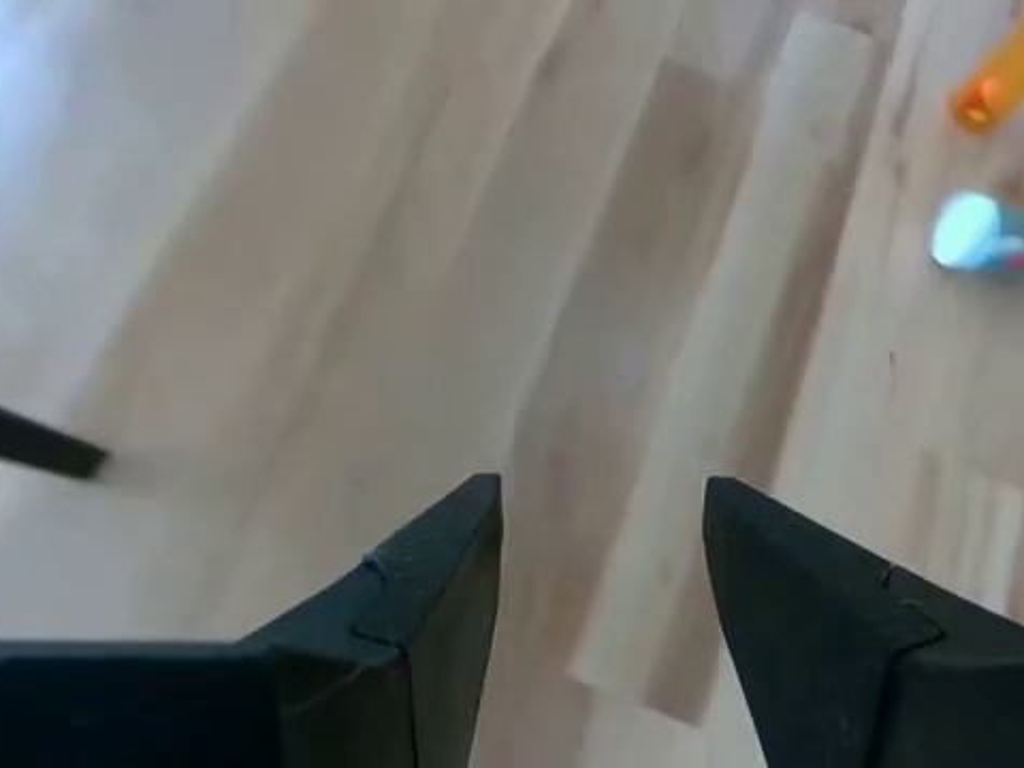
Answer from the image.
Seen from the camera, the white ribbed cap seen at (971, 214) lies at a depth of 0.25 m.
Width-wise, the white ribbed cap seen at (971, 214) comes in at 0.02 m.
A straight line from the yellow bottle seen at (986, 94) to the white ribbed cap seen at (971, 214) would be 0.06 m long.
